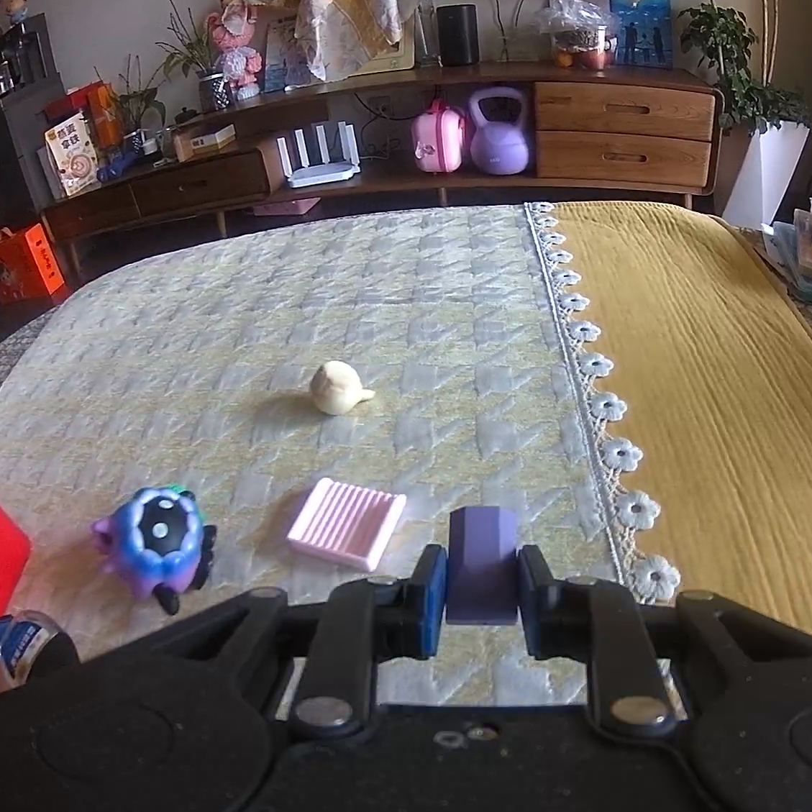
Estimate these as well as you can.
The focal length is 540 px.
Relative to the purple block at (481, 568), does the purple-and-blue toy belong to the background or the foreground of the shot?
the background

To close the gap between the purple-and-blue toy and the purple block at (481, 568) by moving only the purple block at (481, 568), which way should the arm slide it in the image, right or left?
left

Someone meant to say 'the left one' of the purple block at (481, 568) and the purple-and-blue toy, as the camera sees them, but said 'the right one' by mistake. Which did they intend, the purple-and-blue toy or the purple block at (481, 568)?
the purple-and-blue toy

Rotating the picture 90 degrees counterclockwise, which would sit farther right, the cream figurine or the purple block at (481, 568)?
the purple block

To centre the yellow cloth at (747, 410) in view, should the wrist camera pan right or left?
right

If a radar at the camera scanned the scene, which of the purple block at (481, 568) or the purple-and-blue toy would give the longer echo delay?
the purple-and-blue toy

